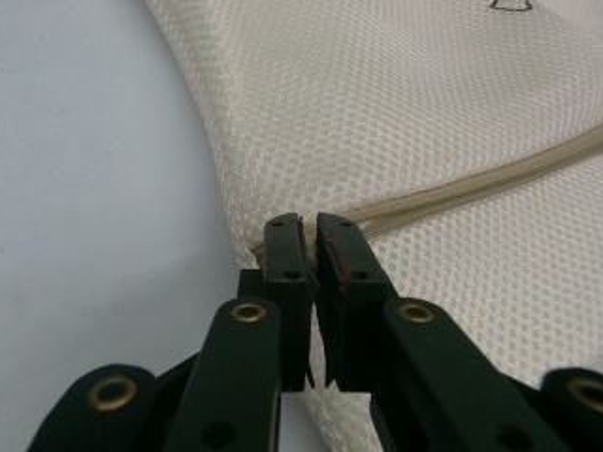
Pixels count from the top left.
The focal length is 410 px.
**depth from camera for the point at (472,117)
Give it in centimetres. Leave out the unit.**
19.8

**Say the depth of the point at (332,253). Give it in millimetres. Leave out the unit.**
89

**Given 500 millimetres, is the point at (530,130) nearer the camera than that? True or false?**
true

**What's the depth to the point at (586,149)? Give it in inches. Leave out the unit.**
8.5

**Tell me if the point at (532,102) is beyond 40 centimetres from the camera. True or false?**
false

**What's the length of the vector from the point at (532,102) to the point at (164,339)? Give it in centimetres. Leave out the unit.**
20.4

